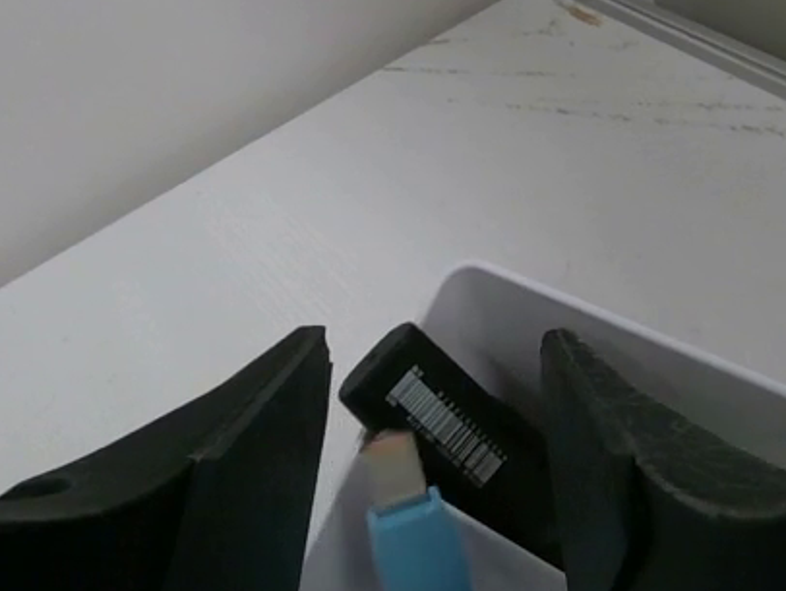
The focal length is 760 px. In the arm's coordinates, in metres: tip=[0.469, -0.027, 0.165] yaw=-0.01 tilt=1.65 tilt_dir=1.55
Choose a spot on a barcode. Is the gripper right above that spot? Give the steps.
Barcode: at (461, 435)
Where the gripper would land: (452, 420)
Offset right in the picture ≈ 0.002 m
Offset up in the picture ≈ -0.001 m
Picture right, in the arm's axes = (cos(yaw), sin(yaw)) = (cos(-0.01), sin(-0.01)) = (1.000, -0.010)
Picture up, in the arm's axes = (-sin(yaw), cos(yaw)) = (0.010, 1.000)
Move = offset right × picture right + offset up × picture up = 0.002 × (1.000, -0.010) + (-0.001) × (0.010, 1.000) = (0.002, -0.001) m
New position = tip + move = (0.469, -0.027) + (0.002, -0.001) = (0.471, -0.028) m
Distance to move = √(0.002² + (-0.001)²) = 0.002 m
Lined up (within 0.02 m)? 0.002 < 0.02, so yes
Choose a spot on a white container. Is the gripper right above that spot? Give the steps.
White container: at (670, 373)
Where the gripper would land: (452, 420)
Offset right in the picture ≈ 0.048 m
Offset up in the picture ≈ 0.002 m
Picture right, in the arm's axes = (cos(yaw), sin(yaw)) = (cos(-0.01), sin(-0.01)) = (1.000, -0.010)
Picture up, in the arm's axes = (-sin(yaw), cos(yaw)) = (0.010, 1.000)
Move = offset right × picture right + offset up × picture up = 0.048 × (1.000, -0.010) + 0.002 × (0.010, 1.000) = (0.048, 0.002) m
New position = tip + move = (0.469, -0.027) + (0.048, 0.002) = (0.517, -0.025) m
Distance to move = √(0.048² + 0.002²) = 0.048 m
Lined up (within 0.02 m)? 0.048 ≥ 0.02, so no
